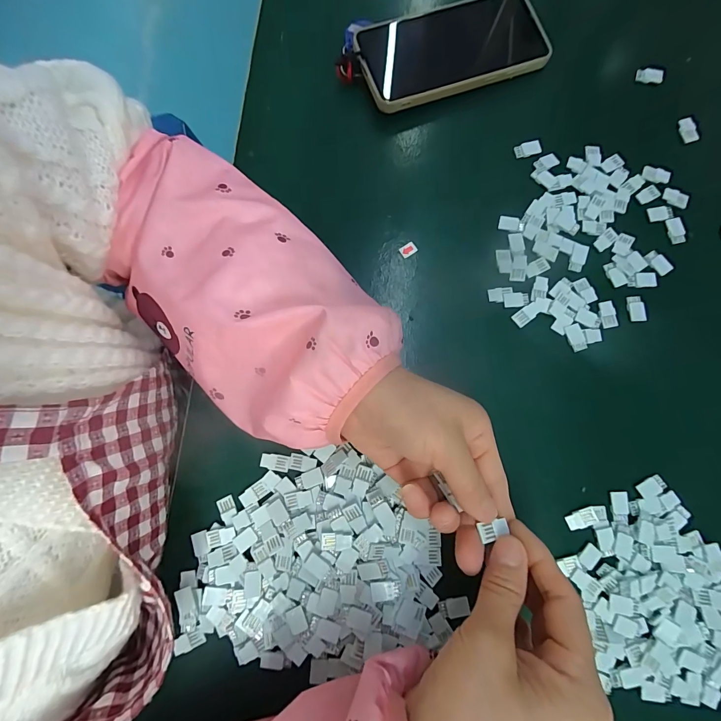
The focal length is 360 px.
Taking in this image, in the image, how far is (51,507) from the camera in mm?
175

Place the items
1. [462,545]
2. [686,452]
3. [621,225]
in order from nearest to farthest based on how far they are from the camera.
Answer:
[462,545] < [686,452] < [621,225]

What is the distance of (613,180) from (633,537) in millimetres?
283

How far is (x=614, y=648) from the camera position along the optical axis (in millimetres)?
238

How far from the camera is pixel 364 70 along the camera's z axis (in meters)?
0.306

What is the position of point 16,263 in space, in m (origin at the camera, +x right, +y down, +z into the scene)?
(-0.147, -0.042, 0.152)

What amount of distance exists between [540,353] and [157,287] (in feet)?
0.924

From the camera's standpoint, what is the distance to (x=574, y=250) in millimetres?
292

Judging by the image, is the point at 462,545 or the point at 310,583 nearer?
the point at 462,545

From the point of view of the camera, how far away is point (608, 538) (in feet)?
0.829

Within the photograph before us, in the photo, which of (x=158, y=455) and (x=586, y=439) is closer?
(x=158, y=455)

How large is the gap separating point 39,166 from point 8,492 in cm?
15.1

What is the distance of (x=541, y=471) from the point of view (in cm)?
28.0

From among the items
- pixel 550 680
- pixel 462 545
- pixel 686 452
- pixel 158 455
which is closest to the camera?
pixel 550 680

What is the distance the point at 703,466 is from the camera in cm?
27.1

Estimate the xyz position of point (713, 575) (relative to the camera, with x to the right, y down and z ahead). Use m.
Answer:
(0.246, 0.149, 0.247)

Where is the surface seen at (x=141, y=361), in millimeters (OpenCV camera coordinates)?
(-142, 0, 230)

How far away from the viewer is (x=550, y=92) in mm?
872

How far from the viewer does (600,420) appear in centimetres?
27.5

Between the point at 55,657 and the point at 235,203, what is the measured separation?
0.851ft

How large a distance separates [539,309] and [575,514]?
154 mm

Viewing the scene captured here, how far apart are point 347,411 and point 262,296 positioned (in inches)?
3.18

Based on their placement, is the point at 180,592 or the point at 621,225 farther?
the point at 621,225
